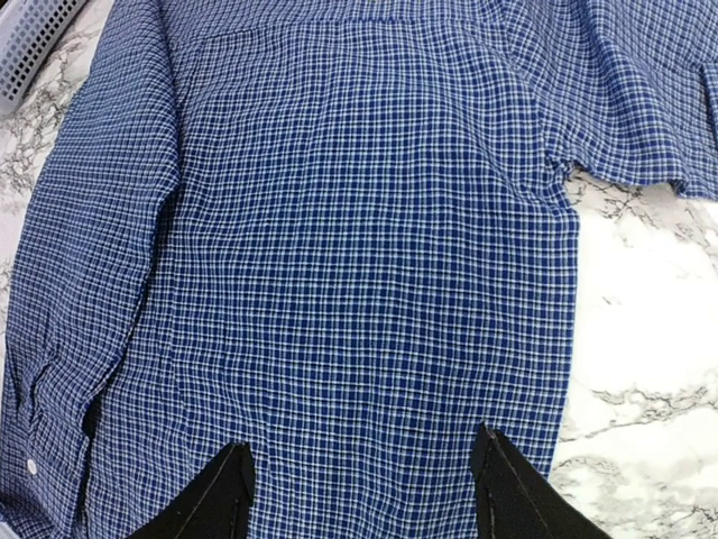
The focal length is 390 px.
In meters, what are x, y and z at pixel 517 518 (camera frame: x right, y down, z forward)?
(0.032, 0.048, 0.058)

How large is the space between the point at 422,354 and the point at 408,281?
0.125ft

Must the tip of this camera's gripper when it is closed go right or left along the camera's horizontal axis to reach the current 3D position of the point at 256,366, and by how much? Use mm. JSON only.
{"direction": "left", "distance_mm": 53}

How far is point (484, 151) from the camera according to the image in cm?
20.3

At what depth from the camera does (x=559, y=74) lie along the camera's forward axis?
0.207m

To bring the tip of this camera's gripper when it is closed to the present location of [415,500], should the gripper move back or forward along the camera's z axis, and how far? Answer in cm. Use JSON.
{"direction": "forward", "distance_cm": 7.7}

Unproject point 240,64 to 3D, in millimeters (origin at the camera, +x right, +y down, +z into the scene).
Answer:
(-84, -156, 263)

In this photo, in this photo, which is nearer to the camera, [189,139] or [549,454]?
[549,454]

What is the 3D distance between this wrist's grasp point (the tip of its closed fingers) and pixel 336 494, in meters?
0.114

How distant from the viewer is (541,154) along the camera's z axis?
194 mm

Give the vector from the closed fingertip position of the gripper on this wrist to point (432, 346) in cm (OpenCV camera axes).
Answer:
(4.0, -1.2, 9.4)

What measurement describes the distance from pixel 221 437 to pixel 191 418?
23mm

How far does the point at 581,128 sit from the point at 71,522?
437 millimetres

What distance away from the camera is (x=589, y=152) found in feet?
0.621

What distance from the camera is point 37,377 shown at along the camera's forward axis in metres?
0.223

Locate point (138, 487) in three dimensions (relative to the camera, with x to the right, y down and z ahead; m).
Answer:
(-0.140, 0.147, 0.201)

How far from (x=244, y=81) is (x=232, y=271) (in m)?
0.145

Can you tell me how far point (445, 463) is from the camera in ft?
0.563

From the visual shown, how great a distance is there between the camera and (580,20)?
0.199m

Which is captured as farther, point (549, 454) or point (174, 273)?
point (174, 273)

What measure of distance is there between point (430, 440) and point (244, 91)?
0.252 m

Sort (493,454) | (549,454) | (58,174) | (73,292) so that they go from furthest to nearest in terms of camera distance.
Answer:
(58,174) → (73,292) → (549,454) → (493,454)

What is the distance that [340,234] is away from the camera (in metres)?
0.214

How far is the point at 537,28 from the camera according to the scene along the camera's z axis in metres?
0.206

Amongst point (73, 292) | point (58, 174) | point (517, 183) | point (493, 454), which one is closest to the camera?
point (493, 454)

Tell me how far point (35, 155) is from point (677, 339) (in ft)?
1.874

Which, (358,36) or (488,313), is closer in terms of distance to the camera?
(488,313)
